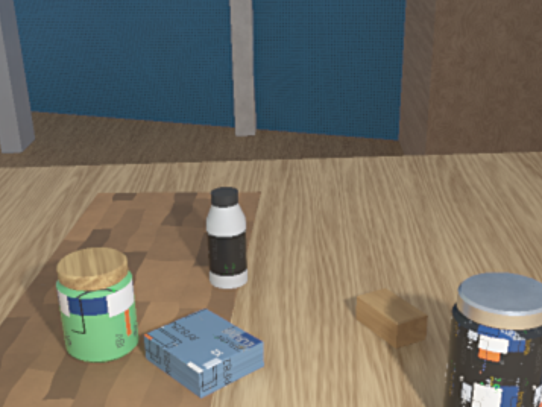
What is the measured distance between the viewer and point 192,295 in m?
0.853

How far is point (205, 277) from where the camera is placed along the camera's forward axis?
894mm

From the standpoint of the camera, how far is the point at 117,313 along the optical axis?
0.712m

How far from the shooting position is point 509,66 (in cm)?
283.0

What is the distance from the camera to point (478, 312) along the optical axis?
22.44 inches

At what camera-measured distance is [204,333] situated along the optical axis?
723 millimetres

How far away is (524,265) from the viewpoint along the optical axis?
0.910 metres

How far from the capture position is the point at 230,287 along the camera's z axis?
867mm
